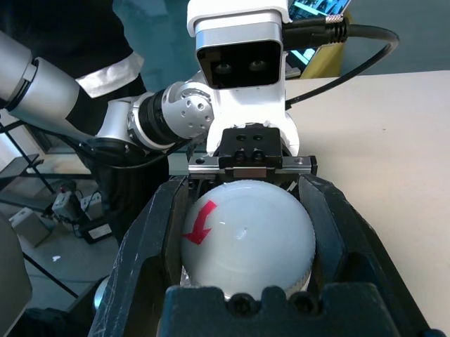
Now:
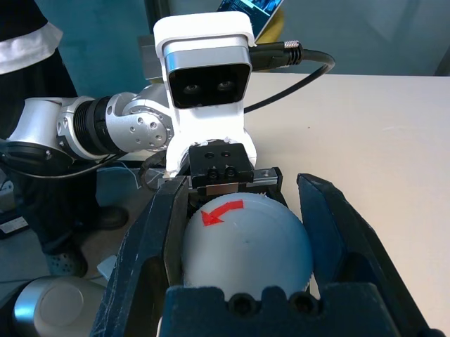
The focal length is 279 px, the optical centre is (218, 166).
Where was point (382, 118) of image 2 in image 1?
out of view
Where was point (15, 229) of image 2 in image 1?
[101, 236]
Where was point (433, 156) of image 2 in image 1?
out of view
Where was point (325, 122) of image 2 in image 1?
[404, 123]
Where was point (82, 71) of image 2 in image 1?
hidden
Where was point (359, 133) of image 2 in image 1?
[448, 132]
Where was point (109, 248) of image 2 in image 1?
hidden
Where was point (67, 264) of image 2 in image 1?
hidden
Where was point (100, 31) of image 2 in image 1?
[177, 59]
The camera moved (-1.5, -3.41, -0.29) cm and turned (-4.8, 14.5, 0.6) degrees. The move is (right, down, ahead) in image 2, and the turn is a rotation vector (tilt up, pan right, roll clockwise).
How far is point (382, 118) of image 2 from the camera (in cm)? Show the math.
Match in image 1: out of view, so can't triangulate
Depth by eye ≈ 53.7 cm
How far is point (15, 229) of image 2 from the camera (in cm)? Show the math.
Match in image 1: (101, 236)
Lens distortion: small
Corrected for the turn = (101, 236) rotated by (4.8, -14.5, -0.6) degrees = (10, 222)
Parallax in y = 222 - 229 = -7 px, too small to triangulate
Depth by eye ≈ 120.0 cm
